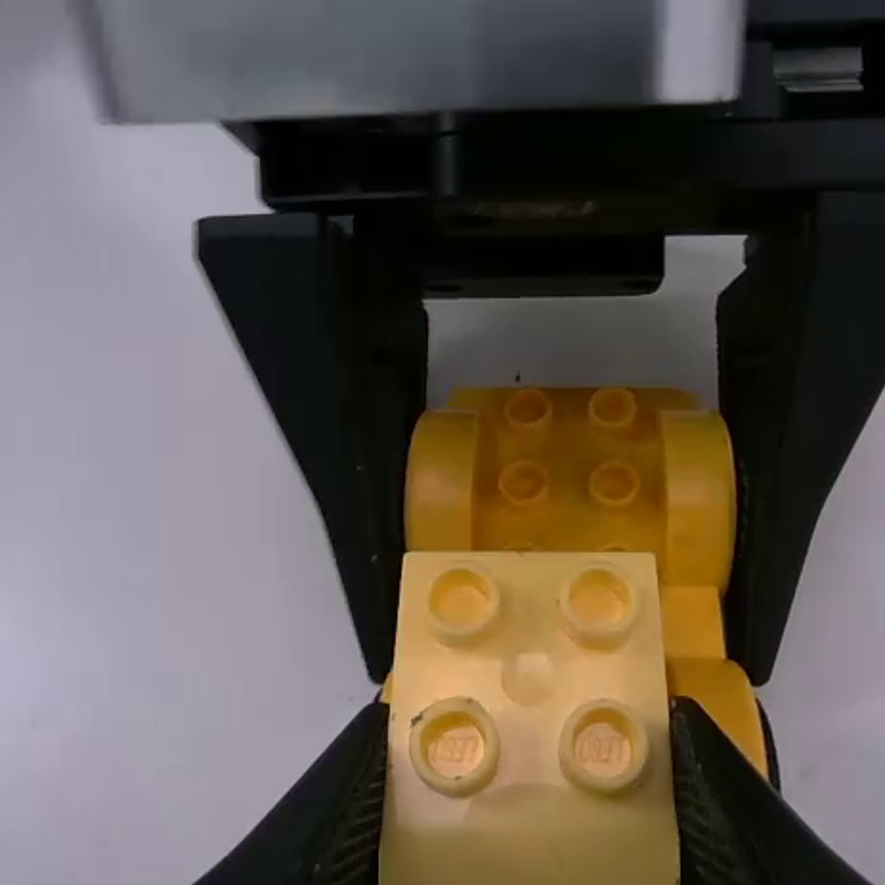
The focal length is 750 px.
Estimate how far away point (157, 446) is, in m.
0.172
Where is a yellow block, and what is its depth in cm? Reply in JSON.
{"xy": [530, 769], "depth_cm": 8.2}
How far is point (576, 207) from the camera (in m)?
0.102
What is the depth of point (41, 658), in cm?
14.8
